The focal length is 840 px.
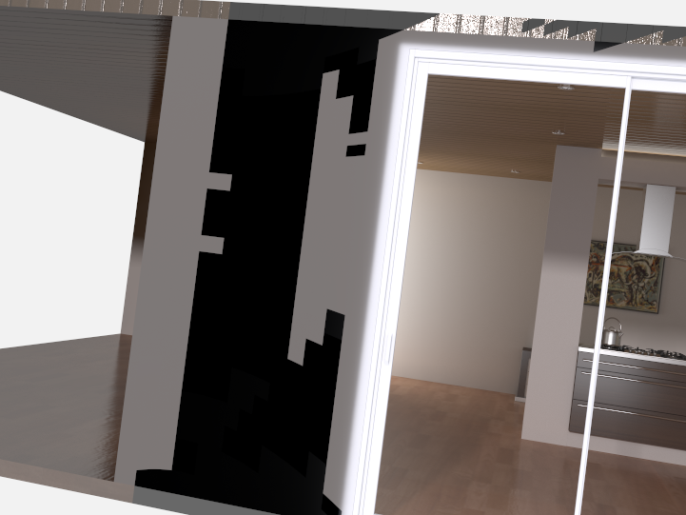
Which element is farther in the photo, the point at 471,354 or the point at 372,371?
the point at 471,354

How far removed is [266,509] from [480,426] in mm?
3820

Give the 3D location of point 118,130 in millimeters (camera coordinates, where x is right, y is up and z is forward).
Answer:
(-2889, 1629, 10832)

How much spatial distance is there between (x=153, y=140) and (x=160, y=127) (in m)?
6.81

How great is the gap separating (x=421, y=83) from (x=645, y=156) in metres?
3.79

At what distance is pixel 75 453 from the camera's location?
17.5ft

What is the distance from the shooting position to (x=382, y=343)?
4550mm

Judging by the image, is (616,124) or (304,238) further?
(616,124)

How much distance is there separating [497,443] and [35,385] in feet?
13.3

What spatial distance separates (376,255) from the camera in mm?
4551

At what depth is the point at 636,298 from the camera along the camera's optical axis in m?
10.3

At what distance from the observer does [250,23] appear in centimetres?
475

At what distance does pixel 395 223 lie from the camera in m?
4.55

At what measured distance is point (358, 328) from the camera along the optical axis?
4.56m

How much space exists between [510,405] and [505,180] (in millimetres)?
2860

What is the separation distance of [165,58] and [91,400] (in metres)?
2.92

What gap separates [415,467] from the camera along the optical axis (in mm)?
6094

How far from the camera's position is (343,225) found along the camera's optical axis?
459 cm

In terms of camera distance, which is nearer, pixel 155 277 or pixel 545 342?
pixel 155 277

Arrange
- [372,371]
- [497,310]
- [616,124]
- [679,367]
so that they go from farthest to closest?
[497,310] > [679,367] > [616,124] > [372,371]

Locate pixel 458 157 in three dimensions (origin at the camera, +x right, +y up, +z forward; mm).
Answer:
(1282, 1113, 9387)

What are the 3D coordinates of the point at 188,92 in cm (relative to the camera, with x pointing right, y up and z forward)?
(-88, 94, 482)

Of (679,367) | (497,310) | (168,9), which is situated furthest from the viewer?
(497,310)
